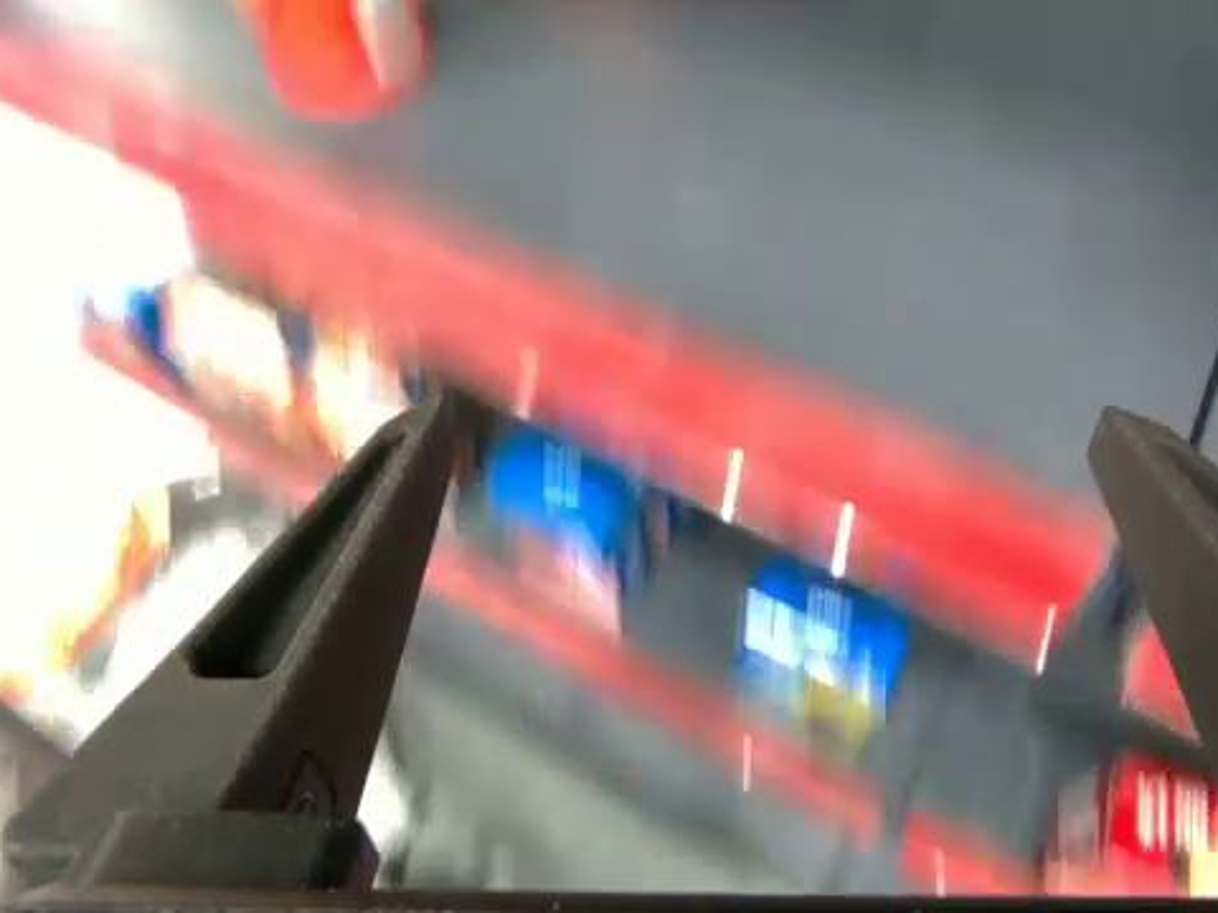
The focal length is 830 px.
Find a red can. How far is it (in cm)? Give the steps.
Pixel: (328, 51)
Edges: (265, 60), (427, 60)
Size in pixels = 427 - 265 = 162 px
True size ≈ 6.0 cm
Distance = focal length × true size / size in pixels = 830 × 6.0 / 162 = 30.7 cm
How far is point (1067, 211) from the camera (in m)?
0.26
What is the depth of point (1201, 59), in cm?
30.2
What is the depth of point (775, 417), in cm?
24.1
